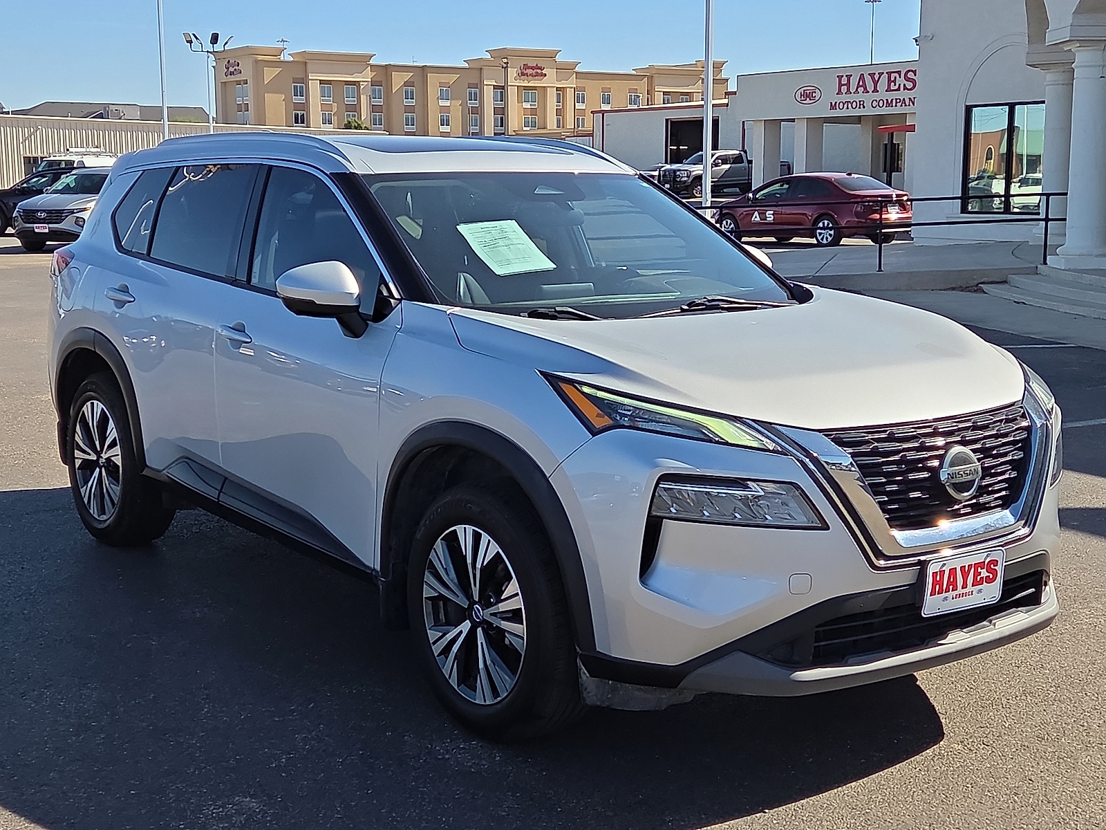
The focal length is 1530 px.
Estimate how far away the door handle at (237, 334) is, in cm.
513.9
